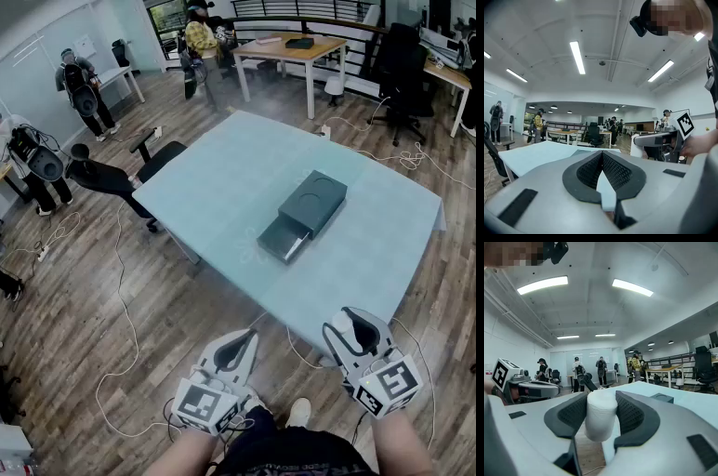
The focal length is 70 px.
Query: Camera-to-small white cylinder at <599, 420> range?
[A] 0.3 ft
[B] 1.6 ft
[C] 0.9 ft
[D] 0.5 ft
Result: [A]
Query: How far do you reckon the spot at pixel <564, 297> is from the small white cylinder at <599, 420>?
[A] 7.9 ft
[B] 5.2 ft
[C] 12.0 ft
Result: [C]
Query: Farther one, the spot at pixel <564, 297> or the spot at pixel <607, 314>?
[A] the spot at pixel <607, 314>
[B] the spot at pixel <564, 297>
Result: [A]
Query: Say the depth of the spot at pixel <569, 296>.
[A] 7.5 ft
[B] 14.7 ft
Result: [A]
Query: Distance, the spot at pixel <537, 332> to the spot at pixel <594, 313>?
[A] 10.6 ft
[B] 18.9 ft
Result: [A]
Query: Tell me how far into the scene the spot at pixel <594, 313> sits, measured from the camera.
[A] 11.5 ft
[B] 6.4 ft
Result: [A]
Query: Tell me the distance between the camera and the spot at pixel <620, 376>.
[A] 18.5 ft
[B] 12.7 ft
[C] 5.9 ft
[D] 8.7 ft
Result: [A]
